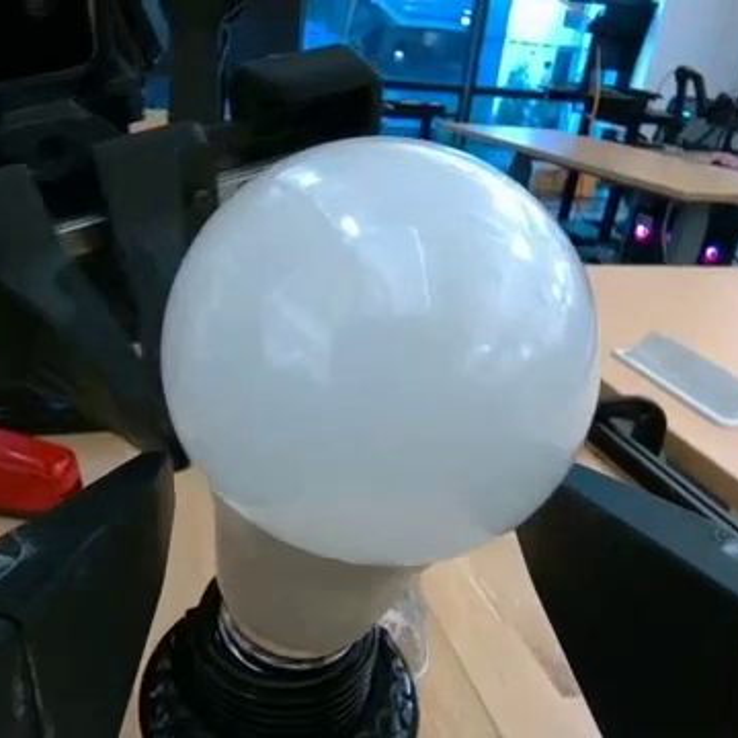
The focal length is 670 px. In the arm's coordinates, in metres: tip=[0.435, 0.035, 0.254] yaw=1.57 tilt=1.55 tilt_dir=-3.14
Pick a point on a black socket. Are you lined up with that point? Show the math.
Black socket: pixel (275, 677)
Going straight down, the gripper lands at: (368, 475)
Gap right in the image ≈ -0.013 m
Gap up in the image ≈ -0.008 m
Image right, in the arm's axes = (cos(yaw), sin(yaw)) = (cos(1.57), sin(1.57)) = (0.001, 1.000)
Image up, in the arm's axes = (-sin(yaw), cos(yaw)) = (-1.000, 0.001)
Move = gap right · image right + gap up · image up = -0.013 · (0.001, 1.000) + (-0.008) · (-1.000, 0.001) = (0.008, -0.013) m
New position = tip + move = (0.435, 0.035) + (0.008, -0.013) = (0.443, 0.022) m
Distance to move = √(0.008² + (-0.013)²) = 0.015 m
Lined up (within 0.02 m)? 0.015 < 0.02, so yes
